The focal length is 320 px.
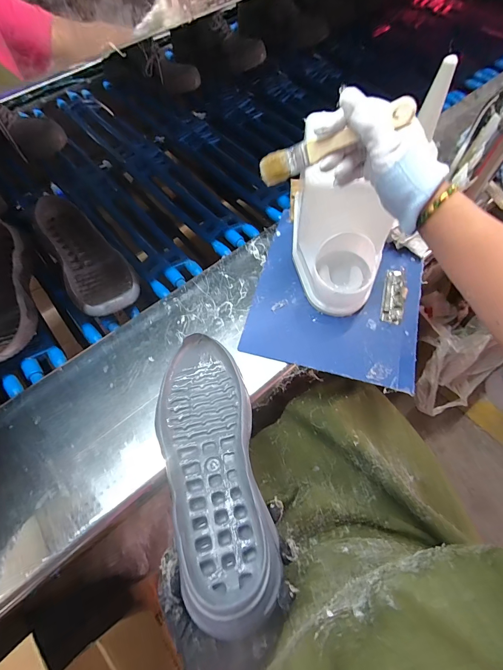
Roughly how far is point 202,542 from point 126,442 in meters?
0.171

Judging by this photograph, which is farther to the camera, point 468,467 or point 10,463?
point 468,467

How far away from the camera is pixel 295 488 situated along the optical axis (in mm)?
474

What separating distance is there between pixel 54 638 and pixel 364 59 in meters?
1.751

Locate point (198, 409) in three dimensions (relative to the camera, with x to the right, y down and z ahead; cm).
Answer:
(-6.7, 9.5, 40.3)

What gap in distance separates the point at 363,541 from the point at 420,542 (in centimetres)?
10.6

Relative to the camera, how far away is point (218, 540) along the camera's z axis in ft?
1.034

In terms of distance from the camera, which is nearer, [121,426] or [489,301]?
[489,301]

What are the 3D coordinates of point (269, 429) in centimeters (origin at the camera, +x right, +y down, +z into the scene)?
(3.0, 15.8, 52.8)

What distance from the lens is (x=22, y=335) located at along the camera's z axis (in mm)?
511

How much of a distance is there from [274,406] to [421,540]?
27.0 centimetres

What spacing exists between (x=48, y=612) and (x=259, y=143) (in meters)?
1.302

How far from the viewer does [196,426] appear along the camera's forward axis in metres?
0.391

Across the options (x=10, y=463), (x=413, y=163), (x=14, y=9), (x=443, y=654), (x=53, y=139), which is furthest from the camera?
(x=53, y=139)

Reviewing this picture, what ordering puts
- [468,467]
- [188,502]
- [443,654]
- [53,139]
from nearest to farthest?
[443,654]
[188,502]
[53,139]
[468,467]

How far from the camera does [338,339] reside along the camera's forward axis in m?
0.482

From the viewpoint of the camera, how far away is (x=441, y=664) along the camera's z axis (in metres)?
0.158

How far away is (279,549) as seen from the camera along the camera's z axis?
1.020 feet

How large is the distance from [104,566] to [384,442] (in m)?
0.792

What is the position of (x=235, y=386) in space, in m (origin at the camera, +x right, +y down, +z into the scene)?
(-0.021, 0.066, 0.410)

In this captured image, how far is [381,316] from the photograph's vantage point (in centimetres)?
49.3

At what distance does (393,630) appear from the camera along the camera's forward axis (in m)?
0.182

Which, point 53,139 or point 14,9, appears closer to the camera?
point 14,9
